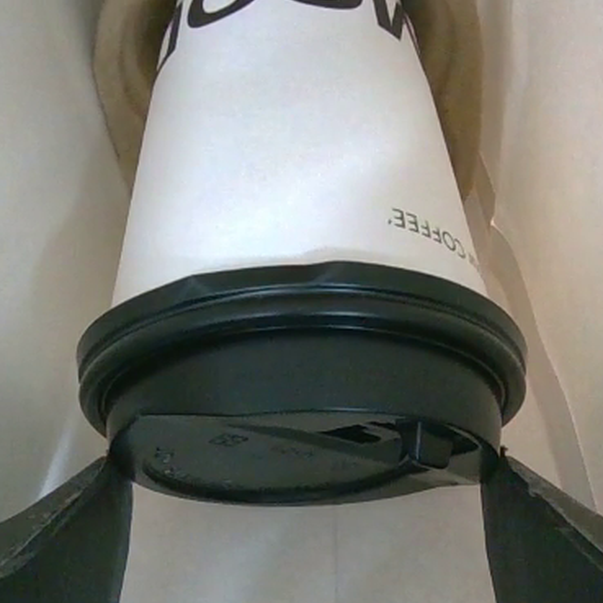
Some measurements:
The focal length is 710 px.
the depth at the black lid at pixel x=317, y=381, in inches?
approx. 4.6in
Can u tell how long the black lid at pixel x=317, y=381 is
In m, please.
approx. 0.085m
